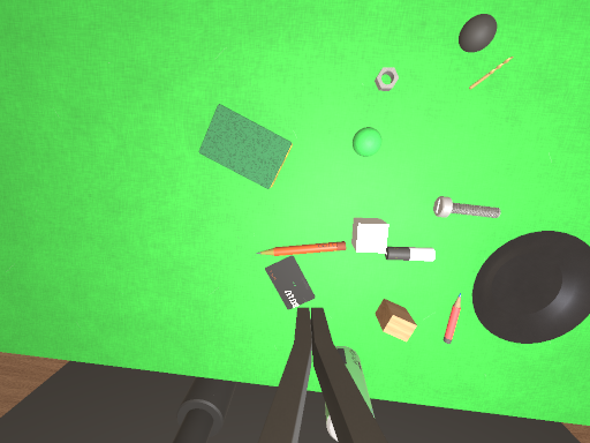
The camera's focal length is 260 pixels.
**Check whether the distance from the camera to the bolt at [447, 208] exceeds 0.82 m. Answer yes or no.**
No

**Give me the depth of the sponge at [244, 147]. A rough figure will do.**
0.37 m

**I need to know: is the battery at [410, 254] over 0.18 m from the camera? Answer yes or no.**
Yes

